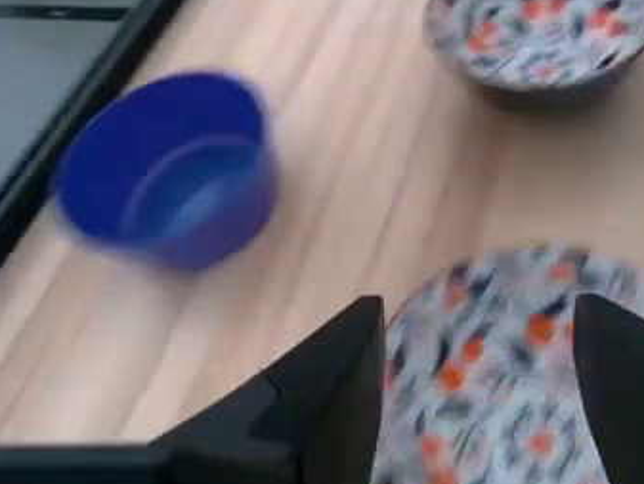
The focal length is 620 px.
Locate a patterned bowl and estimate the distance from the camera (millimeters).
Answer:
(547, 14), 339 millimeters

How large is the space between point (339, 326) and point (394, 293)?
20.8 cm

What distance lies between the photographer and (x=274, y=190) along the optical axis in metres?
0.346

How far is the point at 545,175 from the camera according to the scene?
0.304 m

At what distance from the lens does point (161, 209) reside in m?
0.382

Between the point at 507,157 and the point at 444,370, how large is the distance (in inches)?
5.17

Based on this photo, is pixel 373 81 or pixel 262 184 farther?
pixel 373 81

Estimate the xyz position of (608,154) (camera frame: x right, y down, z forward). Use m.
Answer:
(0.147, -0.045, 0.297)

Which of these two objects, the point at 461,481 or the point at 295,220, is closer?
the point at 461,481

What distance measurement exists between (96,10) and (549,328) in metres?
2.388

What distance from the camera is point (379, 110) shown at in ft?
1.205

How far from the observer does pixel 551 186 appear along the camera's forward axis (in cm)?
30.0

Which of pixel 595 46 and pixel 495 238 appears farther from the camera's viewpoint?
pixel 595 46

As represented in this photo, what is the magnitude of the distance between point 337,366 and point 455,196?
0.250m

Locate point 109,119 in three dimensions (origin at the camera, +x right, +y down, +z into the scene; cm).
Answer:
(-11.7, -6.9, 37.0)

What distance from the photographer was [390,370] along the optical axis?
225 mm

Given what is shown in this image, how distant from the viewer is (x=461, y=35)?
33.4cm

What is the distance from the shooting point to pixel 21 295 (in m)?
0.379
